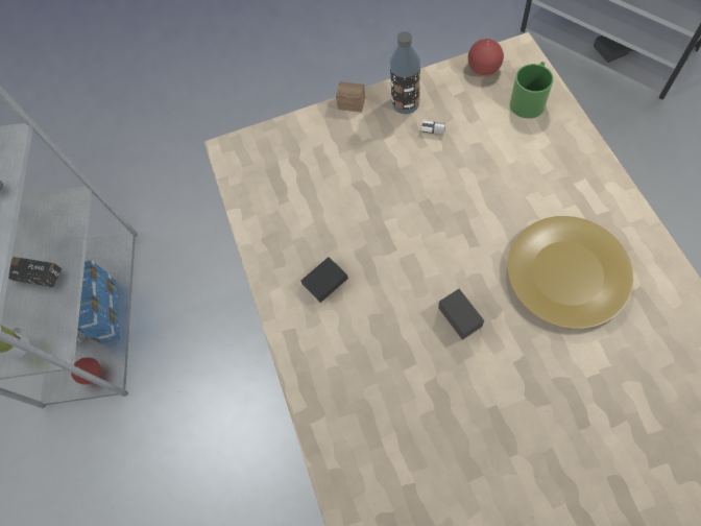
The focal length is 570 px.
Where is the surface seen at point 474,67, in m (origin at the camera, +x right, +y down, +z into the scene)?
(0.285, -0.450, 1.297)

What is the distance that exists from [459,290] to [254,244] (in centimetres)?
43.7

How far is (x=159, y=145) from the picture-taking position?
7.205 ft

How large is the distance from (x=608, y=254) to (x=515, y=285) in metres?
0.201

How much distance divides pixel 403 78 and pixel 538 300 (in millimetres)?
541

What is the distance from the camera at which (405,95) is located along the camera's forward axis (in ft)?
4.106

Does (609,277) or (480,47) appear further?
(480,47)

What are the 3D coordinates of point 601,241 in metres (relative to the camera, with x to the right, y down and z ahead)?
(0.501, -0.043, 1.112)

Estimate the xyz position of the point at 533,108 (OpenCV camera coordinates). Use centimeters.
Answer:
(40.4, -34.2, 123.7)

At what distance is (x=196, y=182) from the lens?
210.8 centimetres

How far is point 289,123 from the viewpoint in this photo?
132.8 cm

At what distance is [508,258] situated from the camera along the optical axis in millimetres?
1110

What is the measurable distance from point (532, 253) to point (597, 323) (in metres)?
0.183

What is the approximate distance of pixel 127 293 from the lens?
1.925 meters

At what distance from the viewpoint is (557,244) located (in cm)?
112.8

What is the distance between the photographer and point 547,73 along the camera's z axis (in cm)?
122.3

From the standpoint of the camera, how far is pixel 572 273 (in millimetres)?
1098

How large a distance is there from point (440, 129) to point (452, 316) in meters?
0.443

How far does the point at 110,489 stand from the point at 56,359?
1.561ft
